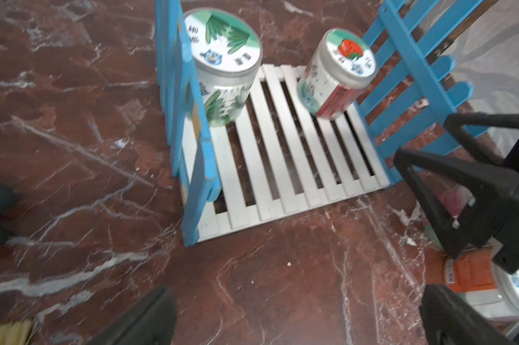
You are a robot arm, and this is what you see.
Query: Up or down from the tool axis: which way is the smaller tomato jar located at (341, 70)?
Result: up
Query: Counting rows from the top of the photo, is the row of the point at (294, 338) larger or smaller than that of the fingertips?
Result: larger
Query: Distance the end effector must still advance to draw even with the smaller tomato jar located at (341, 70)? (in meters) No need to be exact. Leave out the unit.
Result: 0.26
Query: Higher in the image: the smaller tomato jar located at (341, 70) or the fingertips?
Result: the smaller tomato jar located at (341, 70)
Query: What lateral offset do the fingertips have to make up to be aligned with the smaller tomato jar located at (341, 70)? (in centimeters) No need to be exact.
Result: right by 5
